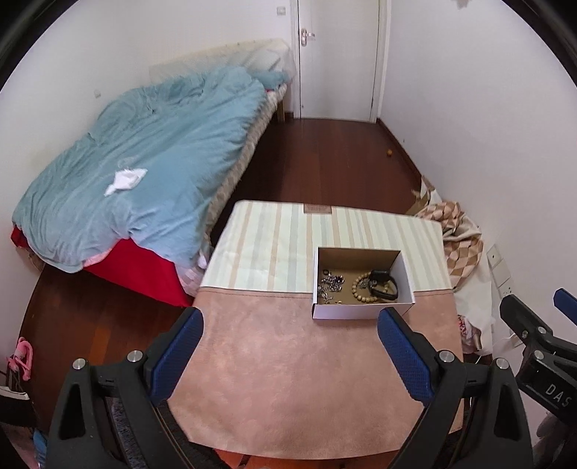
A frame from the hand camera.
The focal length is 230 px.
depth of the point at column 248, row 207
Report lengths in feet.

roughly 2.0 feet

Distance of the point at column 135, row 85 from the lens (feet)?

roughly 5.4 feet

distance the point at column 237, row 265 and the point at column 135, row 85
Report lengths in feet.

roughly 8.5 feet

